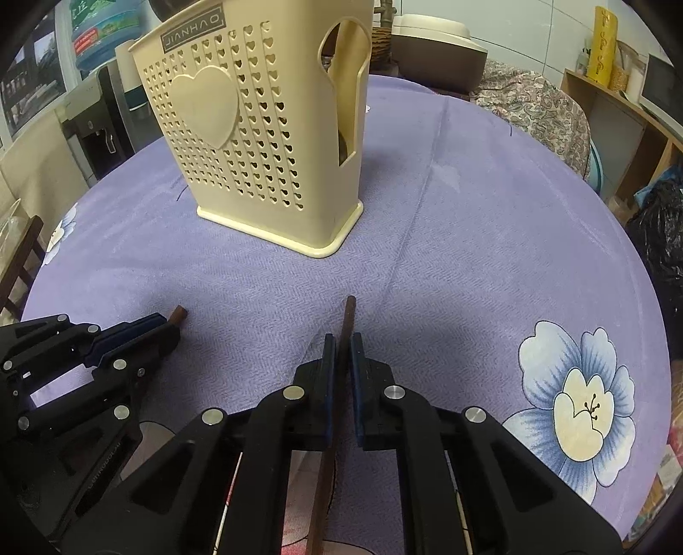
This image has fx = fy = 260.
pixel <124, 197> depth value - 227 mm.
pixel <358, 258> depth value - 161 mm.
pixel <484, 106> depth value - 467 mm.
